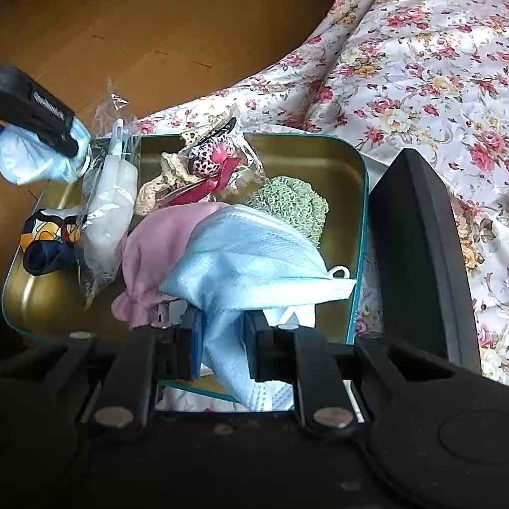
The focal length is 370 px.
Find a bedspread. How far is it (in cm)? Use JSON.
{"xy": [442, 54], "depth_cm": 35.5}
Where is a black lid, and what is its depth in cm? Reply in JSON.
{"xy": [417, 255], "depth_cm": 20.3}
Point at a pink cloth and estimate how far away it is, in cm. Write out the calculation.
Location: (156, 239)
Edge pixels: (123, 320), (185, 204)
Size in the image = √((185 - 123)² + (320 - 204)²) = 132 px
Real size ≈ 9.9 cm
Depth = focal length · real size / size in the image = 370 · 9.9 / 132 = 27.8 cm
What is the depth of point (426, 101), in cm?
32.6
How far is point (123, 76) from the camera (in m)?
1.118
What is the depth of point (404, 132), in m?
0.313
